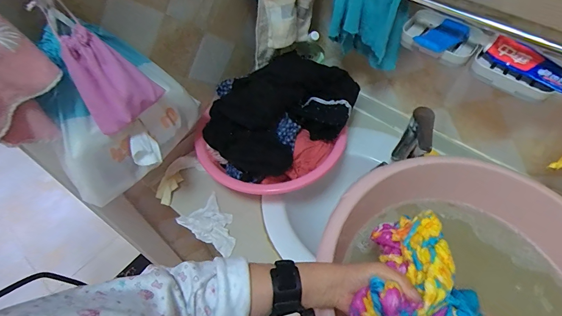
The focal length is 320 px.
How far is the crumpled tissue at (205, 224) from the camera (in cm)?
71.9
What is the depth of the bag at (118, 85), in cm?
45.7
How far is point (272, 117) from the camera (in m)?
0.638
